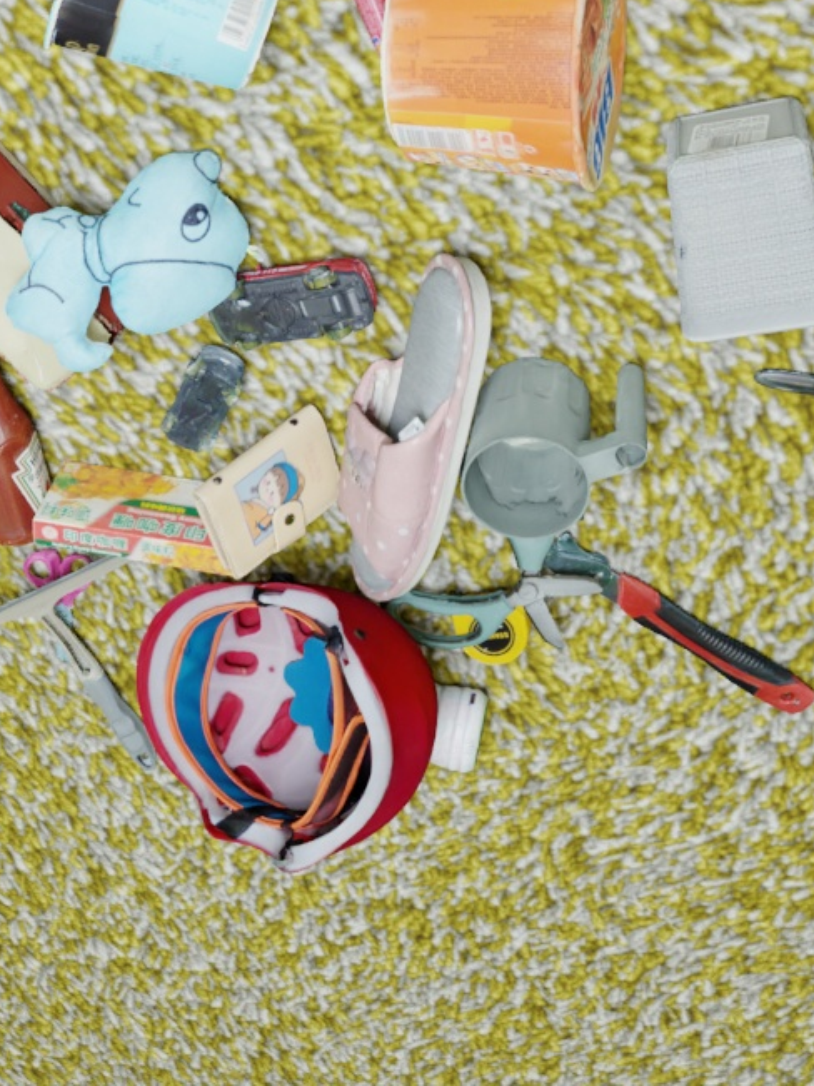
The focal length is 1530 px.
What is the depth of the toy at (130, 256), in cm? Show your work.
Edges: (8, 316), (240, 212)
Real size across the view ~ 16.6 cm
Apparent size = sqrt((240 - 8)**2 + (316 - 212)**2) = 254 px
Distance from the camera = focal length * real size / apparent size = 1530 * 16.6 / 254 = 100.0 cm
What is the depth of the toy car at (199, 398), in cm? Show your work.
Edges: (229, 348), (180, 446)
Real size across the view ~ 7.9 cm
Apparent size = sqrt((229 - 180)**2 + (446 - 348)**2) = 110 px
Distance from the camera = focal length * real size / apparent size = 1530 * 7.9 / 110 = 109.9 cm
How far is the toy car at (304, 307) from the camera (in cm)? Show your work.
Edges: (209, 316), (377, 291)
Real size across the view ~ 11.4 cm
Apparent size = sqrt((377 - 209)**2 + (316 - 291)**2) = 170 px
Distance from the camera = focal length * real size / apparent size = 1530 * 11.4 / 170 = 102.6 cm
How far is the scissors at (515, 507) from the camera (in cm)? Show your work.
Edges: (403, 595), (614, 595)
Real size across the view ~ 15.6 cm
Apparent size = 614 - 403 = 211 px
Distance from the camera = focal length * real size / apparent size = 1530 * 15.6 / 211 = 113.1 cm
